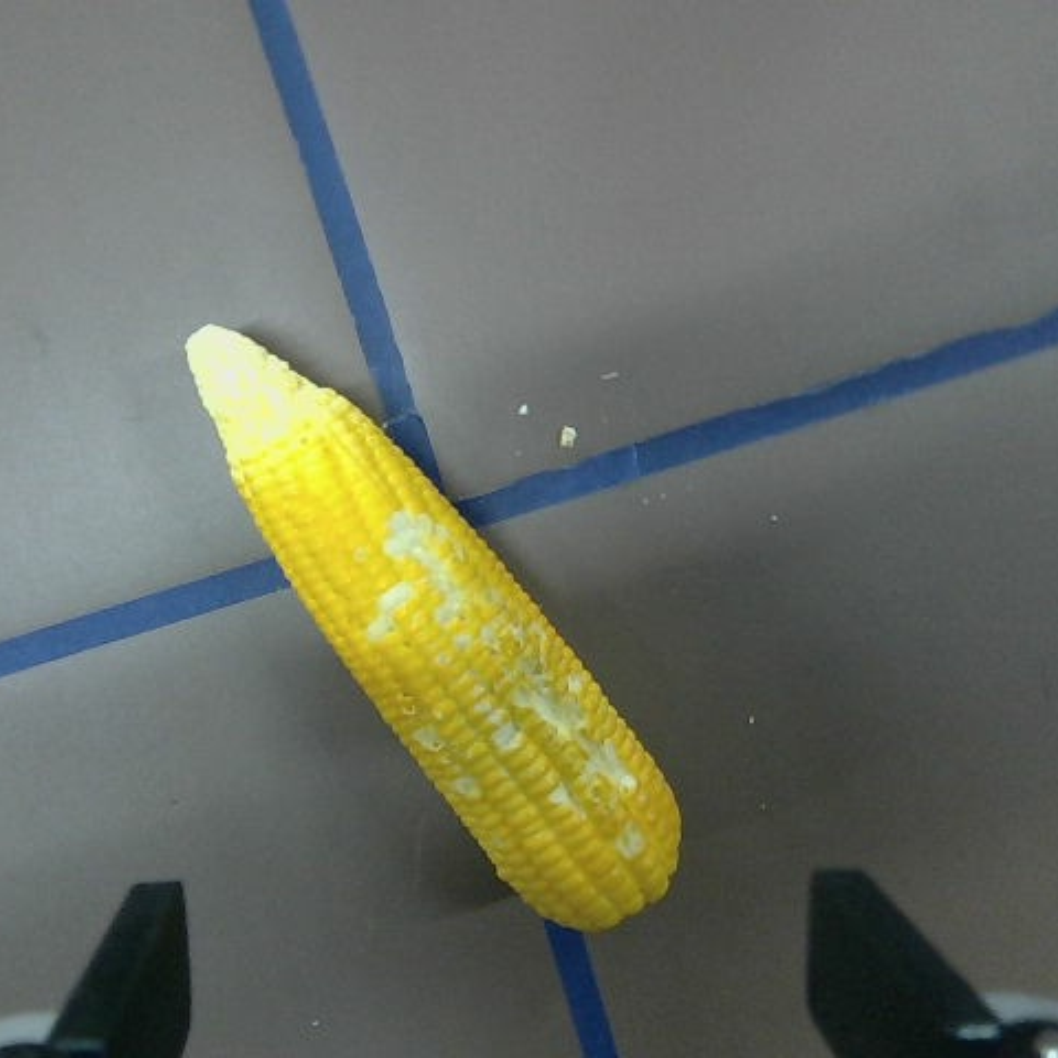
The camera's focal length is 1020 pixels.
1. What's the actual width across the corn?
4.7 centimeters.
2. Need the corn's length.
18.3 centimeters.
